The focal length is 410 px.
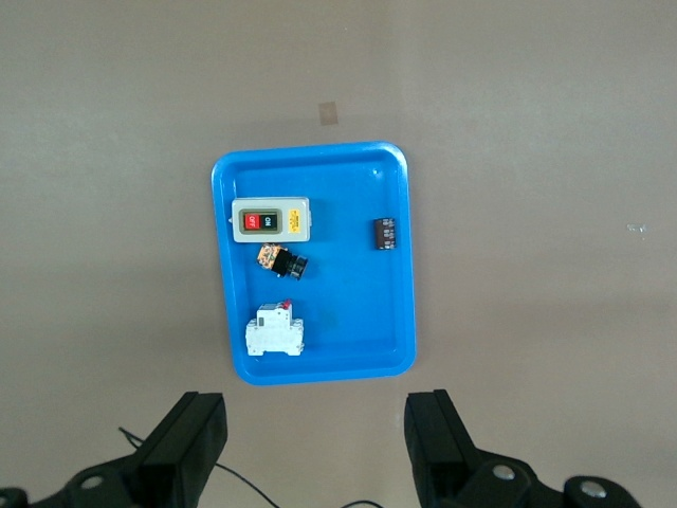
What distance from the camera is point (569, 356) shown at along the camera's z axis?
630 millimetres

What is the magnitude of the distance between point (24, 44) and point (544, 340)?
84.2 centimetres

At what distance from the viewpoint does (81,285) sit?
1.959 feet

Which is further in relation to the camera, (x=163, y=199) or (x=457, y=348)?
(x=457, y=348)

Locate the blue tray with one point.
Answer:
(397,319)

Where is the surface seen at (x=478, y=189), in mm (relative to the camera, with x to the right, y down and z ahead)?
(196, -98, 586)

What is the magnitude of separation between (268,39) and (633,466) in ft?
2.825

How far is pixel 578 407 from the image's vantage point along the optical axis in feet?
2.114

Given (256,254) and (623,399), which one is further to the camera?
(623,399)

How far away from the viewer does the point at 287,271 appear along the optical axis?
57.4 cm

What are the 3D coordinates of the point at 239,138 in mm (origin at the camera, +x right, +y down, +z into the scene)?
(-142, -167, 568)

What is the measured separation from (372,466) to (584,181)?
54.0 cm

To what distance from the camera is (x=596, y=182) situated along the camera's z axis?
0.587m

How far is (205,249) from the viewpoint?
59.2 cm

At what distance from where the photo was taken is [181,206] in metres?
0.582

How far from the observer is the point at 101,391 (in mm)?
625

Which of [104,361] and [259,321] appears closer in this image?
[259,321]

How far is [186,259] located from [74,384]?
0.267 meters
